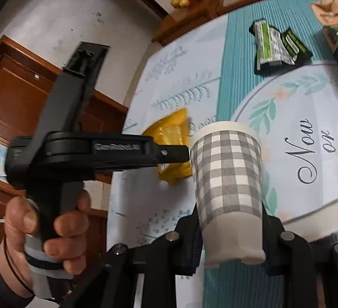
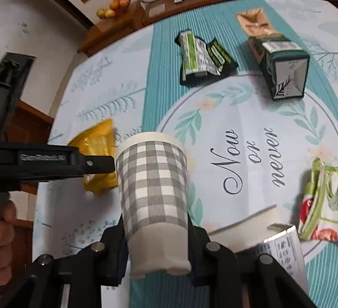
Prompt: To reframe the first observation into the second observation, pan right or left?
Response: Right.

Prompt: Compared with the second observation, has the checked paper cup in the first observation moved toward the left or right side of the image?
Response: Right.

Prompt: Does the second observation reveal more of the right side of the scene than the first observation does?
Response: Yes.

